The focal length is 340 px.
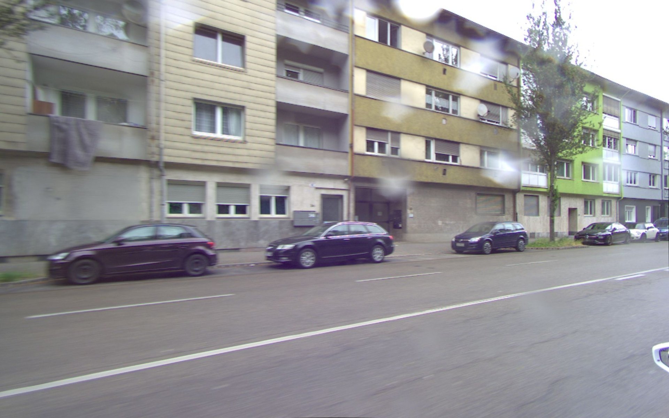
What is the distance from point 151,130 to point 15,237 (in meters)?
5.27

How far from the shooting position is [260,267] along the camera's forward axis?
967 cm

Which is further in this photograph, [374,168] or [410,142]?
[410,142]

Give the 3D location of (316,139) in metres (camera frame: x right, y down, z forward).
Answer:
(-1.07, -3.61, 17.86)

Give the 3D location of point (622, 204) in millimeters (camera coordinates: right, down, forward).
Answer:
(27933, -612, 33557)

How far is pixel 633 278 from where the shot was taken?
7.99 meters

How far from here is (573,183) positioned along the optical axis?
1100 inches

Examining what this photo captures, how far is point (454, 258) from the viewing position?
1201 centimetres

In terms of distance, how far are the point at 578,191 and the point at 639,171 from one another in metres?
11.4

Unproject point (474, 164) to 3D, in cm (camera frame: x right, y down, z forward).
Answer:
(878, -287, 2202)

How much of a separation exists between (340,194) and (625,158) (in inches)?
1254

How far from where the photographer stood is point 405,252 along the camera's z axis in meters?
15.0

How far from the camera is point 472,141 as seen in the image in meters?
22.0

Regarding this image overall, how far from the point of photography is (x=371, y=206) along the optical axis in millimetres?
20783

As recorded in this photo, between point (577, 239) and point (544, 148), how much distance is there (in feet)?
18.4

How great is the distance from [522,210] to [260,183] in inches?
782

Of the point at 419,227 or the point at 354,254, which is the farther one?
the point at 419,227

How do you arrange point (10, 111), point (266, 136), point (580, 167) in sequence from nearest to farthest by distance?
1. point (10, 111)
2. point (266, 136)
3. point (580, 167)

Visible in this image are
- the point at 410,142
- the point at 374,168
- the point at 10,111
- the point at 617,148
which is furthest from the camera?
the point at 617,148

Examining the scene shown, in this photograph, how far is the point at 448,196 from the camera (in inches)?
867

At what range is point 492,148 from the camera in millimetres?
23421

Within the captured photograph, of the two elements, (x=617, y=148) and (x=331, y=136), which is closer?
(x=331, y=136)

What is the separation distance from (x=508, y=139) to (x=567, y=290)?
19767 millimetres
